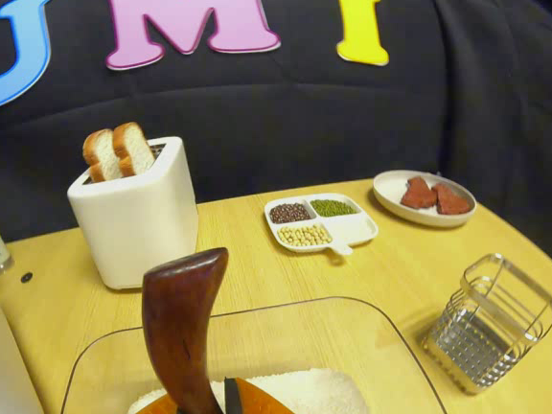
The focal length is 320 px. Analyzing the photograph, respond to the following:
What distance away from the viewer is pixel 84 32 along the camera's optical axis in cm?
43.4

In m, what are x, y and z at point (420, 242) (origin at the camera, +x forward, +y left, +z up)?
(0.425, -0.221, -0.051)

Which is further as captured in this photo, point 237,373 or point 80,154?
point 80,154

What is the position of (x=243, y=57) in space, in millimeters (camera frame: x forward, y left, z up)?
(569, 47, 355)

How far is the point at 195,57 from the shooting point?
54.1 centimetres

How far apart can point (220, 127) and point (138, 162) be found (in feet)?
1.084

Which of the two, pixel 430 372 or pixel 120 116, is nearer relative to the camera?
pixel 430 372

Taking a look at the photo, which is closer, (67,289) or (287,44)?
(67,289)

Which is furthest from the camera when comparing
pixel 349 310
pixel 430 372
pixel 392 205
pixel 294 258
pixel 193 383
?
pixel 392 205

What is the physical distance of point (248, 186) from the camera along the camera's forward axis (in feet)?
2.297

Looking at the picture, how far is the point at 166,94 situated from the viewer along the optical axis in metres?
0.555

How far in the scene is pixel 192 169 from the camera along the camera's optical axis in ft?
2.102

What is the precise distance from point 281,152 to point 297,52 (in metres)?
0.269

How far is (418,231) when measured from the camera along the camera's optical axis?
45.5cm

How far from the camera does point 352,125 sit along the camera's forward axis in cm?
71.3

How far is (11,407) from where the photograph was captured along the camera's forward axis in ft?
0.343

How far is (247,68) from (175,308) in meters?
0.624

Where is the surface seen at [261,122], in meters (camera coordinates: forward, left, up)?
(0.643, 0.025, 0.209)

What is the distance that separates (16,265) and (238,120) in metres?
0.558

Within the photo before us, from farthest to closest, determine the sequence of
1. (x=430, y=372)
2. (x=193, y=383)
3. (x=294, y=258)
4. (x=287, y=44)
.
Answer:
(x=287, y=44) → (x=294, y=258) → (x=430, y=372) → (x=193, y=383)

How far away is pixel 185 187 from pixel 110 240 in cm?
13.7

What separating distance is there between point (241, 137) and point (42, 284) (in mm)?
505

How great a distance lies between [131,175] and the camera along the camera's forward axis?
0.318 meters
